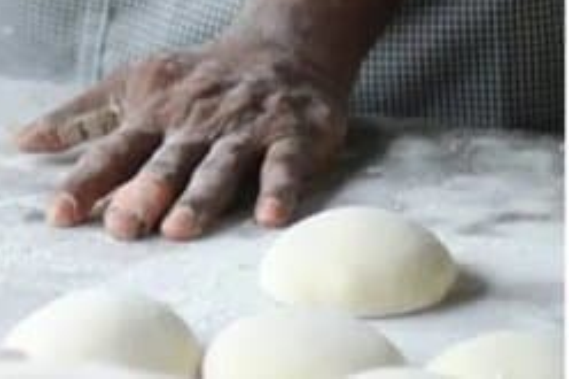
What is the longest measurement of the round dough ball at (359, 263)?
Answer:
The longest measurement of the round dough ball at (359, 263) is around 10 centimetres.
Give me the range from the camera to the round dough ball at (359, 263).
Answer:
The camera is separated from the round dough ball at (359, 263) by 184 centimetres.
